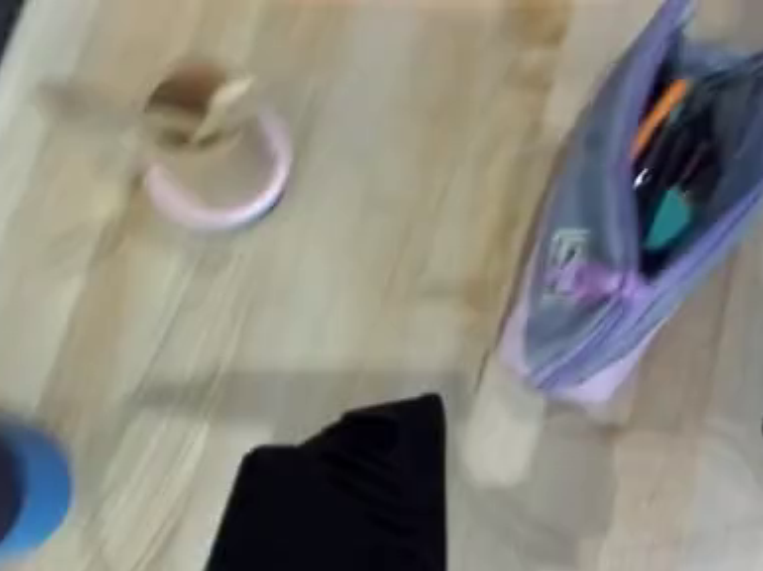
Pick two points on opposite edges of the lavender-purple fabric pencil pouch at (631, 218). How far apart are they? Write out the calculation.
Actual size ≈ 22.3 cm
Opposite edges: (524, 380), (741, 55)
Apparent size = √((741 - 524)² + (380 - 55)²) = 391 px
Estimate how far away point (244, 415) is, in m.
0.402
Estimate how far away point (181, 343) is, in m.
0.404
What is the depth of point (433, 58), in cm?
44.7
